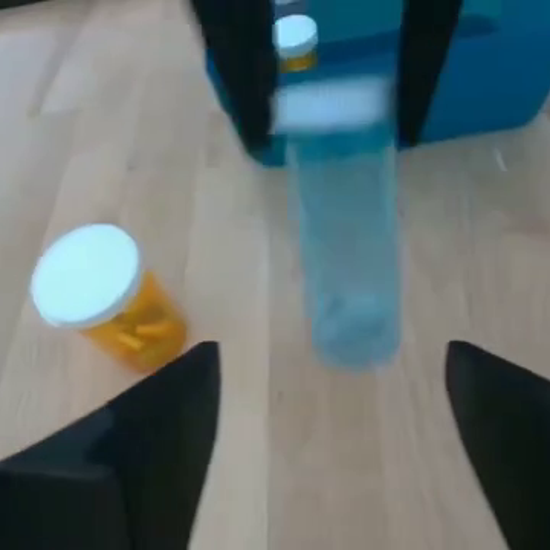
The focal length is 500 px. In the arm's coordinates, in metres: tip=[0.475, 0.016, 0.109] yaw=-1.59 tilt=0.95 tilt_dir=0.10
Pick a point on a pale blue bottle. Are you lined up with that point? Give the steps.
Pale blue bottle: pixel (333, 113)
Spot straight below the gripper: (363, 477)
Error right in the image ≈ 0.005 m, after correcting for the viewing angle (in raw pixels, the point is left of the landing spot)
Error up in the image ≈ 0.033 m
Image right, in the arm's axes = (cos(yaw), sin(yaw)) = (cos(-1.59), sin(-1.59)) = (-0.019, -1.000)
Image up, in the arm's axes = (-sin(yaw), cos(yaw)) = (1.000, -0.019)
Move = error right * image right + error up * image up = 0.005 * (-0.019, -1.000) + 0.033 * (1.000, -0.019) = (0.033, -0.006) m
Target = tip + move = (0.475, 0.016) + (0.033, -0.006) = (0.508, 0.010) m
Length of the move = sqrt(0.033^2 + (-0.006)^2) = 0.034 m
Lined up (within 0.02 m)? 0.034 >= 0.02, so no
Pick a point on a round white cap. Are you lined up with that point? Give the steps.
Round white cap: pixel (84, 283)
Spot straight below the gripper: (363, 477)
Error right in the image ≈ -0.100 m
Error up in the image ≈ 0.062 m
Image right, in the arm's axes = (cos(yaw), sin(yaw)) = (cos(-1.59), sin(-1.59)) = (-0.019, -1.000)
Image up, in the arm's axes = (-sin(yaw), cos(yaw)) = (1.000, -0.019)
Move = error right * image right + error up * image up = -0.100 * (-0.019, -1.000) + 0.062 * (1.000, -0.019) = (0.064, 0.099) m
Target = tip + move = (0.475, 0.016) + (0.064, 0.099) = (0.539, 0.115) m
Length of the move = sqrt(0.064^2 + 0.099^2) = 0.118 m
Lined up (within 0.02 m)? 0.118 >= 0.02, so no
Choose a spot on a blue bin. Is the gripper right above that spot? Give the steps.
Blue bin: pixel (509, 54)
Spot straight below the gripper: (363, 477)
Error right in the image ≈ 0.086 m
Error up in the image ≈ 0.172 m
Image right, in the arm's axes = (cos(yaw), sin(yaw)) = (cos(-1.59), sin(-1.59)) = (-0.019, -1.000)
Image up, in the arm's axes = (-sin(yaw), cos(yaw)) = (1.000, -0.019)
Move = error right * image right + error up * image up = 0.086 * (-0.019, -1.000) + 0.172 * (1.000, -0.019) = (0.170, -0.089) m
Target = tip + move = (0.475, 0.016) + (0.170, -0.089) = (0.645, -0.073) m
Length of the move = sqrt(0.170^2 + (-0.089)^2) = 0.192 m
Lined up (within 0.02 m)? 0.192 >= 0.02, so no
